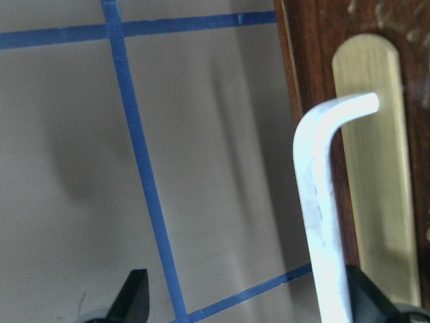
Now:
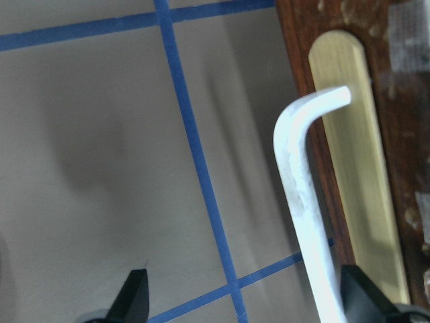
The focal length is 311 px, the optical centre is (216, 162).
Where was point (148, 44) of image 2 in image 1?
[95, 58]
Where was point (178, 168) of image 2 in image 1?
[124, 193]
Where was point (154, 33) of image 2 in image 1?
[102, 47]
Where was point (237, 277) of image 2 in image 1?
[188, 312]
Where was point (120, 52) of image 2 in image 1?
[62, 66]
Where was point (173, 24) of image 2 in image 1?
[125, 39]
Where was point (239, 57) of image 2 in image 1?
[198, 77]
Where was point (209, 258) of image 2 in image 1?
[156, 291]
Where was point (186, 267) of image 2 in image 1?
hidden
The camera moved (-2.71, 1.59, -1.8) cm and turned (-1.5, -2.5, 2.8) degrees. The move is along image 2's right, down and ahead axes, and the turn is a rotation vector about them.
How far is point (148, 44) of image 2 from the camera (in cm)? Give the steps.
In image 1: (95, 58)
Lens distortion: small
Without the rotation = (95, 58) rotated by (1.5, 2.5, -2.8) degrees = (104, 56)
Shift in x = 104 - 148 = -44 px
Pixels from centre = 104 - 216 = -112 px
Depth = (focal length * move right - pixels from centre * move ahead) / shift = (311 * (-2.71) - (-112) * (-1.8)) / (-44) = (-842.81 - 201.6) / (-44) = -1044.41 / (-44) = 23.7 cm
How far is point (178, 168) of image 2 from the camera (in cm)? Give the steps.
In image 1: (124, 193)
Lens distortion: small
Without the rotation = (124, 193) rotated by (1.5, 2.5, -2.8) degrees = (140, 189)
Shift in x = 140 - 178 = -38 px
Pixels from centre = 140 - 216 = -76 px
Depth = (focal length * move right - pixels from centre * move ahead) / shift = (311 * (-2.71) - (-76) * (-1.8)) / (-38) = (-842.81 - 136.8) / (-38) = -979.61 / (-38) = 25.8 cm
